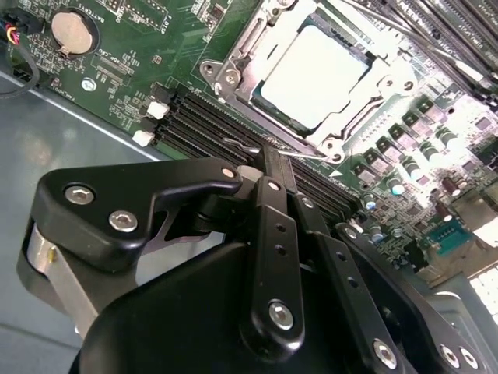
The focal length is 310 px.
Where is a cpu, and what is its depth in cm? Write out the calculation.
Pixel: (313, 76)
Edges: (288, 116), (340, 45)
Span in the image = sqrt((340 - 288)^2 + (116 - 45)^2) = 88 px
Physical span ≈ 4.3 cm
Depth = focal length * physical span / span in the image = 310 * 4.3 / 88 = 15.1 cm
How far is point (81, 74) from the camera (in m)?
0.17
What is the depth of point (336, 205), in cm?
21.4
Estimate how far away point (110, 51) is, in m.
0.16
